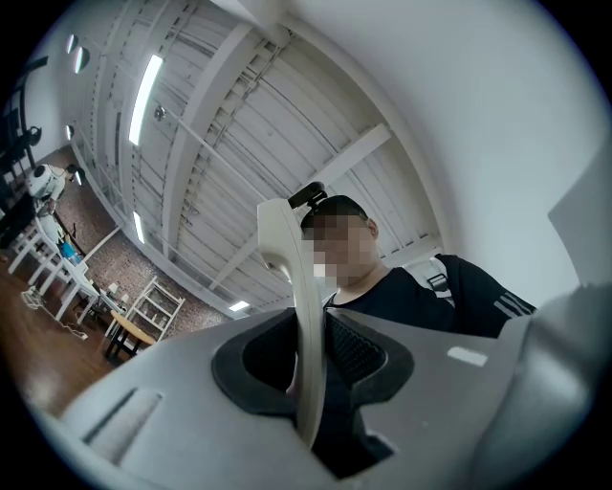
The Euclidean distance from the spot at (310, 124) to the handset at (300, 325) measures 1.79 metres.
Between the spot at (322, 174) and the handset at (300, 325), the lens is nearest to the handset at (300, 325).
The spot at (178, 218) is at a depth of 2.34 metres.
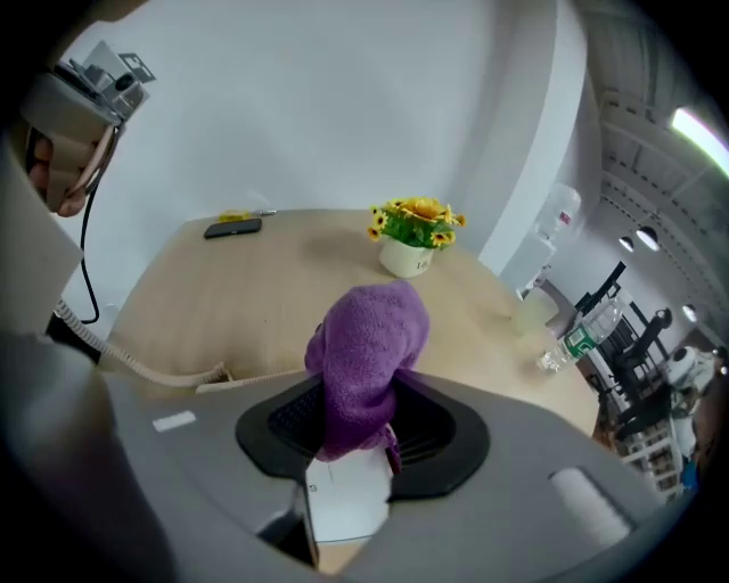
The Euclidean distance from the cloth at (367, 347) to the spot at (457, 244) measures 0.67 metres.
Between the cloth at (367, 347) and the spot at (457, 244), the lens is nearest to the cloth at (367, 347).
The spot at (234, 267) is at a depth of 0.32 metres.
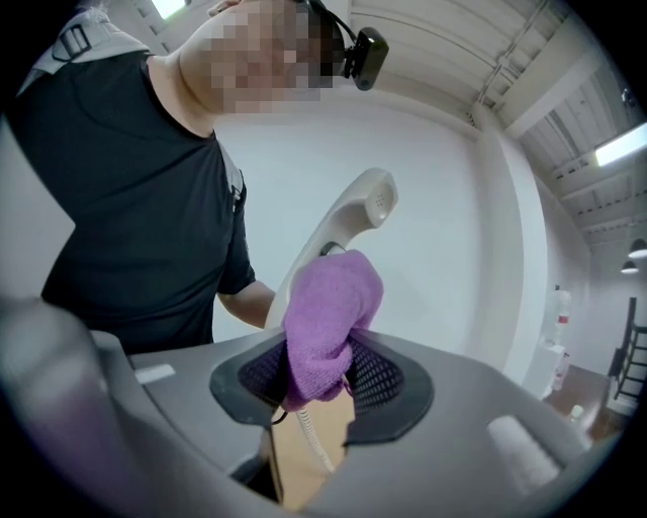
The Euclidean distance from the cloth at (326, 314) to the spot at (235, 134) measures 1.43 metres.
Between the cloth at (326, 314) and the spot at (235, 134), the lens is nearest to the cloth at (326, 314).
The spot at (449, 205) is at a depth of 0.83 metres.
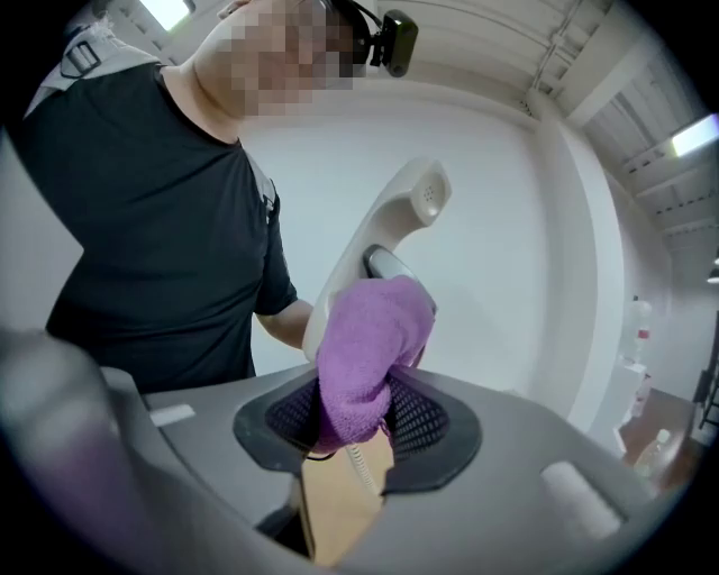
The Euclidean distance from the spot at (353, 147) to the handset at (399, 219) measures 0.99 metres.
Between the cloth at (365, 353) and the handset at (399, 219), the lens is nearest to the cloth.
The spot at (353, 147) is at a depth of 0.82 metres.
